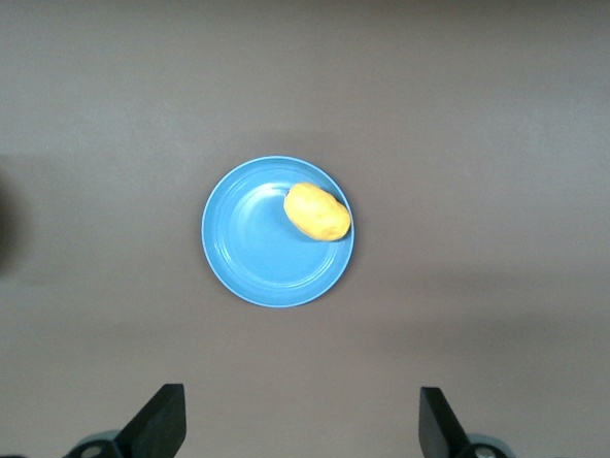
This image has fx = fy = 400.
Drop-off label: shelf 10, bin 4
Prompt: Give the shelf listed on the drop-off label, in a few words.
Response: Shelf 10

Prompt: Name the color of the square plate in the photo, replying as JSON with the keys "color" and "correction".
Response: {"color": "blue", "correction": "The plate is round, not square."}

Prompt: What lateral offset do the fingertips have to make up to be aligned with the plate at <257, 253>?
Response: Left by 8.8 centimeters

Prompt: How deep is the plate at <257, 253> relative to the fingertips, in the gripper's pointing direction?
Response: Approximately 38.4 centimeters

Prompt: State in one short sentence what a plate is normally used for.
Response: A plate is normally used for serving or holding food.

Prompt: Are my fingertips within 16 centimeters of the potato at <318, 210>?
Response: No

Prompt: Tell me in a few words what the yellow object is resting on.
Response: On the round dish

